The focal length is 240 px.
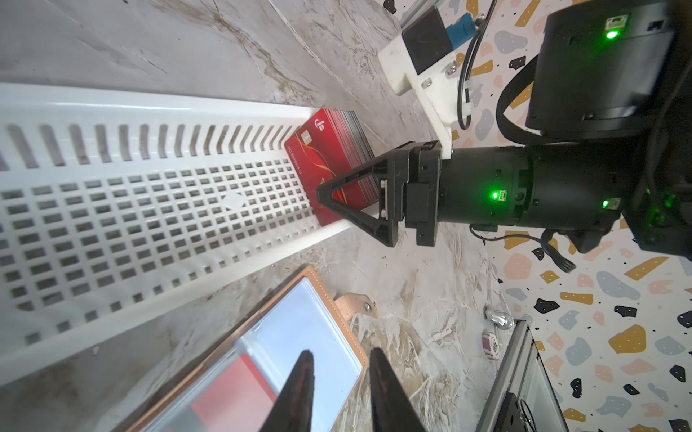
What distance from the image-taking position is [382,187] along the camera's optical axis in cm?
17.6

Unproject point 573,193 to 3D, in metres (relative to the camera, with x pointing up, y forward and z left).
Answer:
(0.018, 0.149, -0.142)

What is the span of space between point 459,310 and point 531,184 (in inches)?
10.58

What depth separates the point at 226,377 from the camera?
0.153m

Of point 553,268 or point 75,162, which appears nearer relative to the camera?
point 75,162

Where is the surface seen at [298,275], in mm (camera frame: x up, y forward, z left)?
(-41, 205, 36)

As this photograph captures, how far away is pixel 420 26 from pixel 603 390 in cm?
73.9

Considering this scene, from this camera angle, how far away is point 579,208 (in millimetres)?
150

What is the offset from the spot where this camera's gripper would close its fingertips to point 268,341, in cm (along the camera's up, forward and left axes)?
(-2.6, 7.4, 5.2)

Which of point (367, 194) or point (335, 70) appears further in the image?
point (335, 70)

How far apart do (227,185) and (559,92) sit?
0.218 m

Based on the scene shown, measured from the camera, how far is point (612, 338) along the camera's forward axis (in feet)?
1.566

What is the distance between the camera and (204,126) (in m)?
0.164

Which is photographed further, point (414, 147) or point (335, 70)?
point (335, 70)

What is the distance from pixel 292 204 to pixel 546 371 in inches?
27.53

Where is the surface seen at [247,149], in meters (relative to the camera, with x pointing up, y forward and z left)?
(0.059, 0.204, 0.079)

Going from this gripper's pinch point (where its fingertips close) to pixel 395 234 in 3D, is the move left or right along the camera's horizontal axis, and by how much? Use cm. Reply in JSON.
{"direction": "right", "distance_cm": 3.9}

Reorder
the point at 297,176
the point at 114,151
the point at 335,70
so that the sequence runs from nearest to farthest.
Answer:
the point at 114,151, the point at 297,176, the point at 335,70

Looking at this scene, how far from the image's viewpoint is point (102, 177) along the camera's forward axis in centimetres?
14.0

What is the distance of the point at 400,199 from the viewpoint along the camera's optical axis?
6.55 inches

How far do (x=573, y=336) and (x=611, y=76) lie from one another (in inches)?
23.96

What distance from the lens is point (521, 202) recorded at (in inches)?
6.41

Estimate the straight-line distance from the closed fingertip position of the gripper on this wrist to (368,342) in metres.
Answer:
0.156

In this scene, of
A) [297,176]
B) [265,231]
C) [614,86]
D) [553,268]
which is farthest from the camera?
[553,268]

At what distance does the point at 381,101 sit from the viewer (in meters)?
0.402

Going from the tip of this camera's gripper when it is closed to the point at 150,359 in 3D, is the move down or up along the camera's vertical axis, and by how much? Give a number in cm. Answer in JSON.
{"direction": "down", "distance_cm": 1.9}

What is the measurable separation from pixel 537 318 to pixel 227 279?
0.670 m
